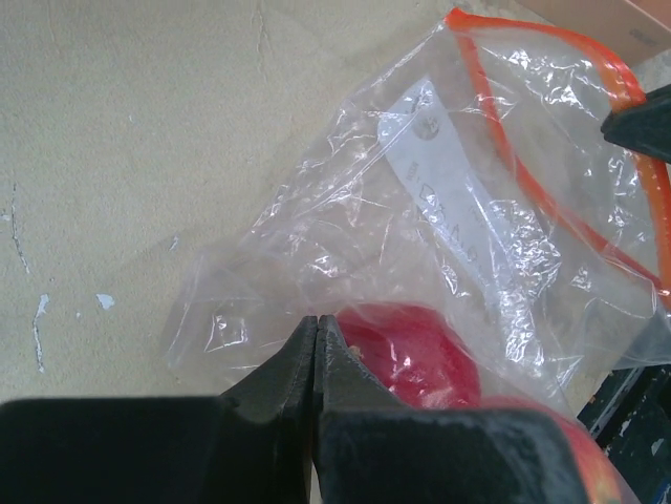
Relative to the end effector, the red fruit at x=406, y=343 falls on the right.
